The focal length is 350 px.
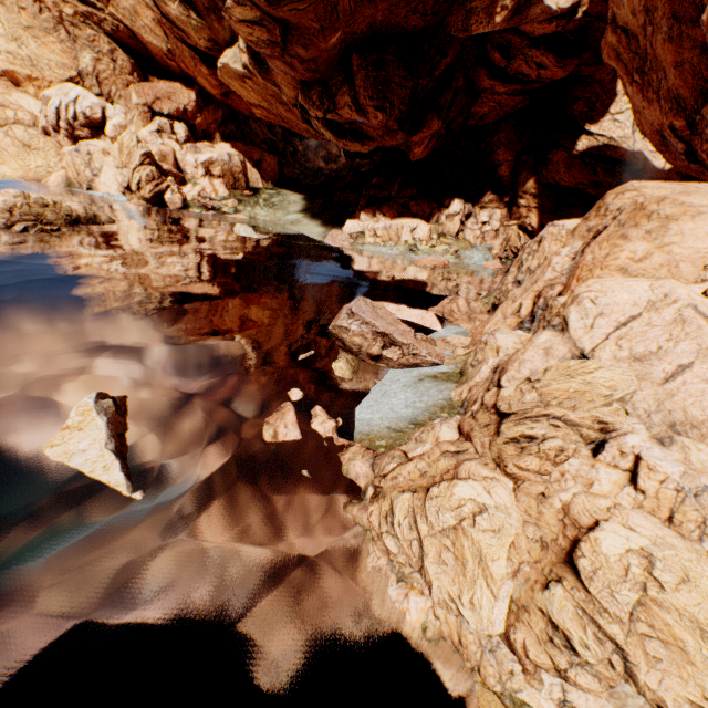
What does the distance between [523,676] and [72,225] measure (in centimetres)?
4037

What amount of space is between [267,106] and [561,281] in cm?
4962

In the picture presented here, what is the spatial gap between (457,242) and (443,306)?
25179 millimetres

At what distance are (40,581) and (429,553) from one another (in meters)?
6.91

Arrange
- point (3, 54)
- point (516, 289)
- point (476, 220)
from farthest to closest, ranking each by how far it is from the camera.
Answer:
point (3, 54), point (476, 220), point (516, 289)

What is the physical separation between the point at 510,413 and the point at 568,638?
155 inches

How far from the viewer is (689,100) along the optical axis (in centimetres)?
2328

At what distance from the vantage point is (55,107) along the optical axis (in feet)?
171

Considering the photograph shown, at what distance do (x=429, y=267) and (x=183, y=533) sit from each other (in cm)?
3363

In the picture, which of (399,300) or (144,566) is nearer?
(144,566)

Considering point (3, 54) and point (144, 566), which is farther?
point (3, 54)

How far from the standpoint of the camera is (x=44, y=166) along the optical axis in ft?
178

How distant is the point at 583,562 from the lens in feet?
18.2

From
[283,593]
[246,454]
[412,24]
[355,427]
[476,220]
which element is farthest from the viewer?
[476,220]

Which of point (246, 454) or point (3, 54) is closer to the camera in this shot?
point (246, 454)

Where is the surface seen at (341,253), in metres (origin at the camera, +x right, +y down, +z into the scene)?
(-1.32, -10.38, 36.69)

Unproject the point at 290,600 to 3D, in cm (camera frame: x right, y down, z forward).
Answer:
(-118, 456, 656)

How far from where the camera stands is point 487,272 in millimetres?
38688

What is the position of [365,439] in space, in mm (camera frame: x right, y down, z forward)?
(355, 2619, 10812)

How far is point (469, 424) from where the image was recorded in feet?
28.8

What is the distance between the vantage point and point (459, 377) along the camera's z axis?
13602mm

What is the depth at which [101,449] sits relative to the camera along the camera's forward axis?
8656 millimetres

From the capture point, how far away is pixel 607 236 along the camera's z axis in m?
11.1
